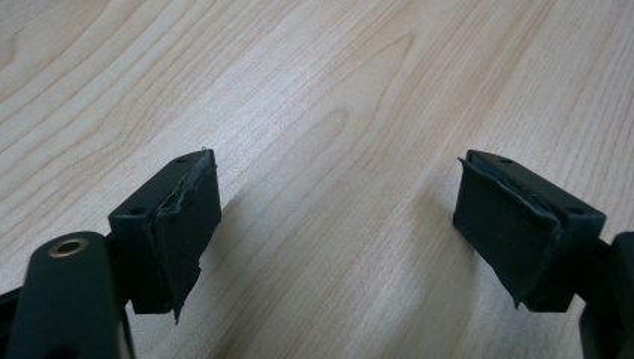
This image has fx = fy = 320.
Looking through the camera, pixel column 45, row 159 is about 10.9 centimeters away.
Looking through the camera, pixel column 144, row 38 is about 13.3 centimeters away.
Looking through the camera, pixel column 347, row 151 is about 11.1 centimeters away.
